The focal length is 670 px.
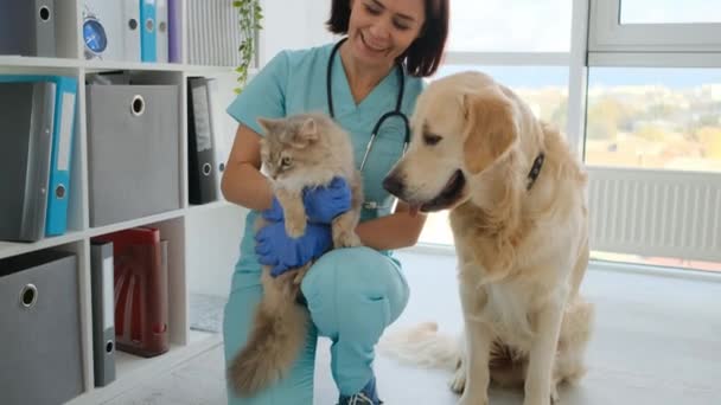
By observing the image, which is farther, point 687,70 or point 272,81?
point 687,70

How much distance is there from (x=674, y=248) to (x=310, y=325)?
234cm

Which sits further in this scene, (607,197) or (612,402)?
(607,197)

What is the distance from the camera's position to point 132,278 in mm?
2035

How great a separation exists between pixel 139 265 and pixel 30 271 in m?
0.47

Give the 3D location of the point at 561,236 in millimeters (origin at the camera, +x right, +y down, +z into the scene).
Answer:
(454, 76, 1503)

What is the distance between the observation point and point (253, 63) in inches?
93.7

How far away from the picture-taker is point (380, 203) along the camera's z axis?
1757mm

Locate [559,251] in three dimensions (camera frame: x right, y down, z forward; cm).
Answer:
(45, 11, 151)

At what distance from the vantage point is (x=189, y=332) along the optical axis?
217cm

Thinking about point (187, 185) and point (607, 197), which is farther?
point (607, 197)

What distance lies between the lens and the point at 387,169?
5.60 ft

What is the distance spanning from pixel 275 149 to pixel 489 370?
86 cm

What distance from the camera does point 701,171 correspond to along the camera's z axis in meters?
3.25

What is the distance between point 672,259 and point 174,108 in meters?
2.64

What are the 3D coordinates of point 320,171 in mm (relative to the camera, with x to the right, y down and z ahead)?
(-91, -72, 1530)

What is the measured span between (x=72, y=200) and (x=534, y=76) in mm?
2534

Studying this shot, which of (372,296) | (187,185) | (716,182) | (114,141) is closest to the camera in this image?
(372,296)

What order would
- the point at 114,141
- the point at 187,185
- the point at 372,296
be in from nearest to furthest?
the point at 372,296, the point at 114,141, the point at 187,185

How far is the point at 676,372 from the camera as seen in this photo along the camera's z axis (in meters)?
2.07

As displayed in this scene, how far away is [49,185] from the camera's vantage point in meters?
1.61

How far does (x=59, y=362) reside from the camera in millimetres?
1665

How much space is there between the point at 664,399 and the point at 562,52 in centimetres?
200
